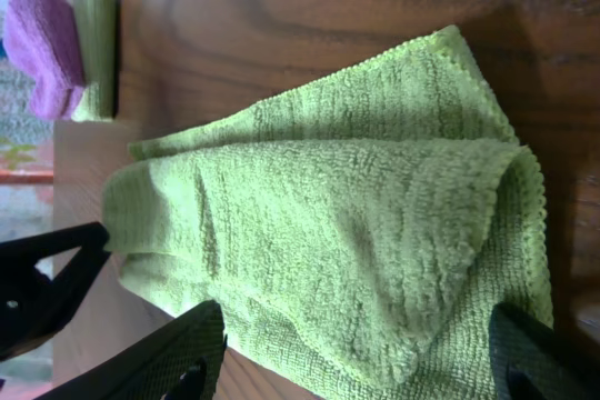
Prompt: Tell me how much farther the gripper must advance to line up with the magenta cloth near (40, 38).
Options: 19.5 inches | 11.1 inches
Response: 11.1 inches

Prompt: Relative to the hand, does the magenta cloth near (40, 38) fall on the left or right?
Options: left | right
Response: left

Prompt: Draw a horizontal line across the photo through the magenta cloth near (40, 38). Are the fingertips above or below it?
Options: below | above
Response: below

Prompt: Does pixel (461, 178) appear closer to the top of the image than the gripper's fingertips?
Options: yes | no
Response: yes

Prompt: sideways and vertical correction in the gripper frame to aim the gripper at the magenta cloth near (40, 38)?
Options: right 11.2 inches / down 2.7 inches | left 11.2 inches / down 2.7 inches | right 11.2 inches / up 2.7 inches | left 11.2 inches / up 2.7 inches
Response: left 11.2 inches / up 2.7 inches

